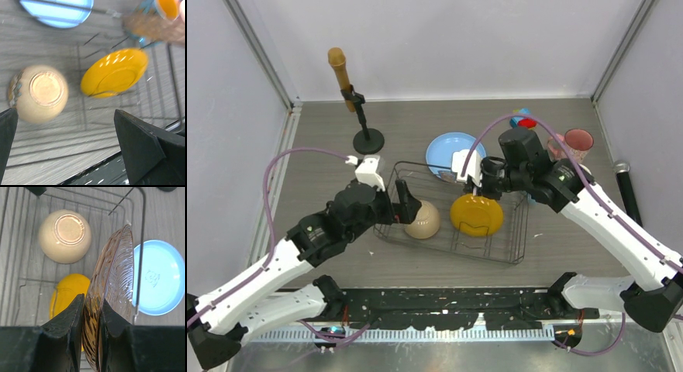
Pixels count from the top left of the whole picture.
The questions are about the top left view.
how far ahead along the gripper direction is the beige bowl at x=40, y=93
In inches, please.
3.7 inches.

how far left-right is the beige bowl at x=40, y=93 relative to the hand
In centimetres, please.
Left: 4.2 centimetres.

